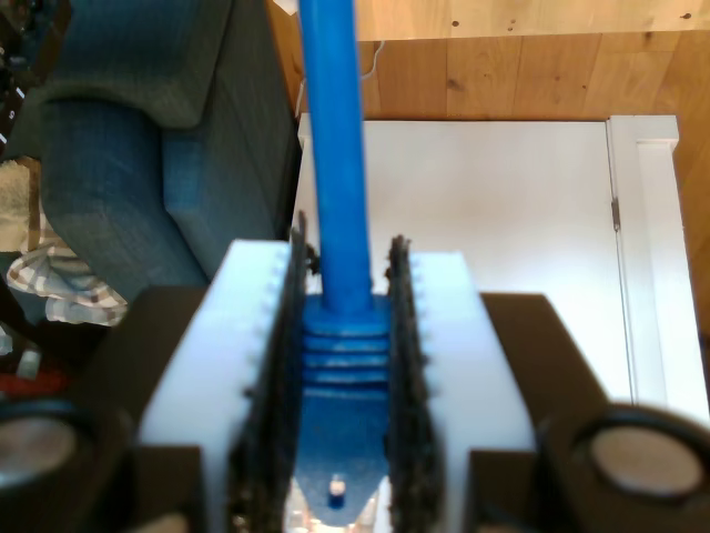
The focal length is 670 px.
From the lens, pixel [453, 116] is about 2.02 metres away.
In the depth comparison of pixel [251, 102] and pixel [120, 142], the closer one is pixel [120, 142].
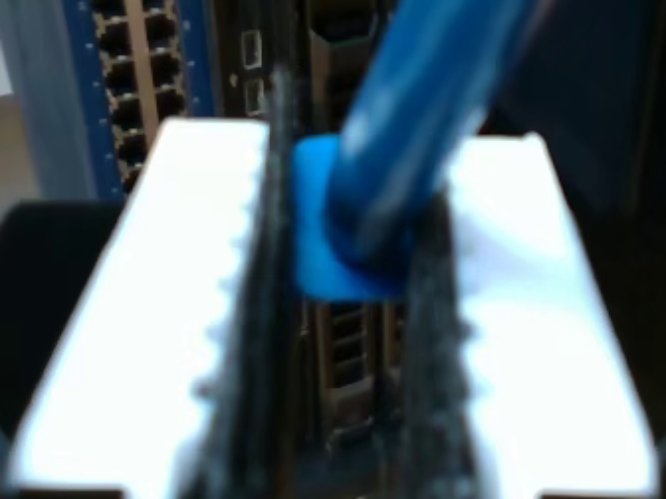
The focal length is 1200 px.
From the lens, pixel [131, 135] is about 0.42 metres away.
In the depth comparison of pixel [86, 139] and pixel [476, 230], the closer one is pixel [476, 230].
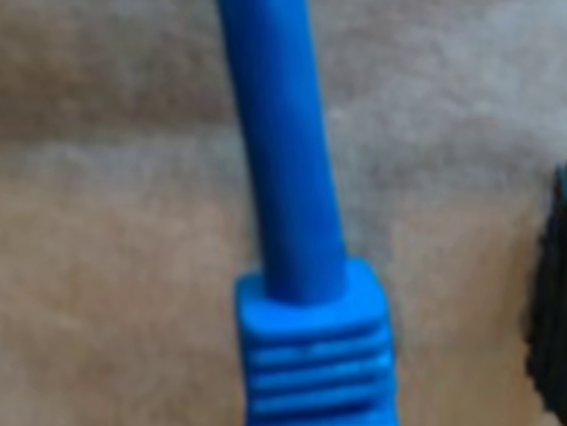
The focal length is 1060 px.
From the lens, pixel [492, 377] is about 0.11 metres away.
